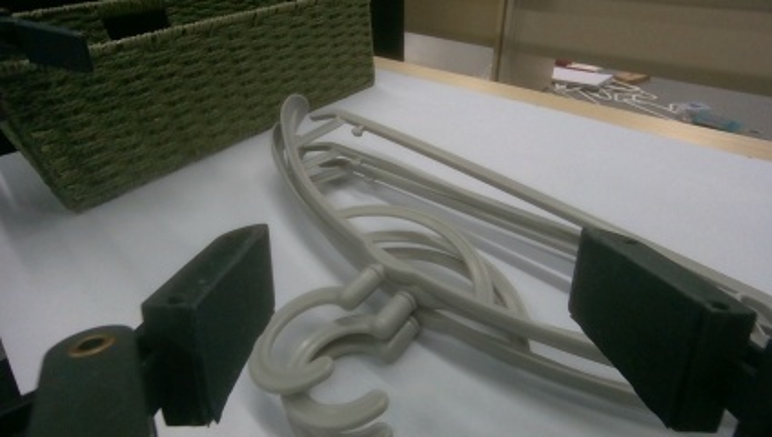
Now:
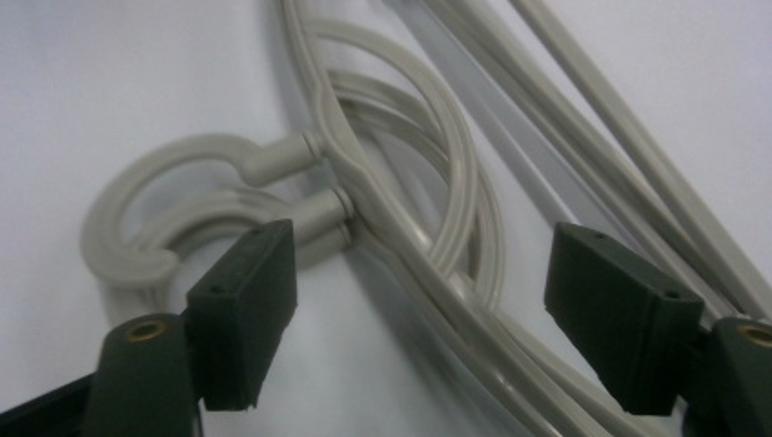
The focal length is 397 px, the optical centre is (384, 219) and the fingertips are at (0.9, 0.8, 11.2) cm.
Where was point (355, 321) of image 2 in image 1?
[447, 377]
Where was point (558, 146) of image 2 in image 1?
[525, 234]
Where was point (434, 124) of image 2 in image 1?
[439, 243]
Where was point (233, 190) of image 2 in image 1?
[334, 320]
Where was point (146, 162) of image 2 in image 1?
[272, 320]
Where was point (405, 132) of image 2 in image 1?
[422, 254]
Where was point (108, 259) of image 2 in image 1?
[275, 377]
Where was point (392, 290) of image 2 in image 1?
[459, 350]
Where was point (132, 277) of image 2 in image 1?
[301, 381]
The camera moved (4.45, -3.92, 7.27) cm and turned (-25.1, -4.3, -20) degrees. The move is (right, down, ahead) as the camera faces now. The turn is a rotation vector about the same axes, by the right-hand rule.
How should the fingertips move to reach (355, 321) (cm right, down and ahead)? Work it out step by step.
In image 1: (447, 377)
Lens distortion: small
With the camera's turn undone = (447, 377) rotated by (25.1, 4.3, 20) degrees = (446, 215)
Shift in y = 215 - 321 = -106 px
Pixels from centre = 215 - 219 = -4 px
Depth = (focal length * move down - pixels from centre * move ahead) / shift = (397 * (-3.92) - (-4) * 7.27) / (-106) = (-1556.24 - (-29.08)) / (-106) = -1527.16 / (-106) = 14.4 cm
Right of the camera = (x - centre x) * depth / focal length = (355 - 384) * 14.4 / 397 = -1.1 cm
Down from the camera = (y - centre y) * depth / focal length = (321 - 219) * 14.4 / 397 = 3.7 cm
From the fingertips = (right, down, depth) - fingertips = (-1.1, 3.7, 14.4) - (0.9, 0.8, 11.2) = (-2.0, 2.9, 3.2) cm
If I closed now, would that point be between the fingertips? no
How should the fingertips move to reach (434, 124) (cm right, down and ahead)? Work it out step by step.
In image 1: (439, 243)
Lens distortion: small
With the camera's turn undone = (439, 243) rotated by (25.1, 4.3, 20) degrees = (493, 90)
Shift in x = 493 - 434 = 59 px
Pixels from centre = 493 - 384 = 109 px
Depth = (focal length * move right - pixels from centre * move ahead) / shift = (397 * 4.45 - 109 * 7.27) / 59 = (1766.65 - 792.43) / 59 = 974.22 / 59 = 16.5 cm
Right of the camera = (x - centre x) * depth / focal length = (434 - 384) * 16.5 / 397 = 2.1 cm
Down from the camera = (y - centre y) * depth / focal length = (124 - 219) * 16.5 / 397 = -3.9 cm
From the fingertips = (right, down, depth) - fingertips = (2.1, -3.9, 16.5) - (0.9, 0.8, 11.2) = (1.2, -4.7, 5.3) cm
If I closed now, would that point be between the fingertips? no
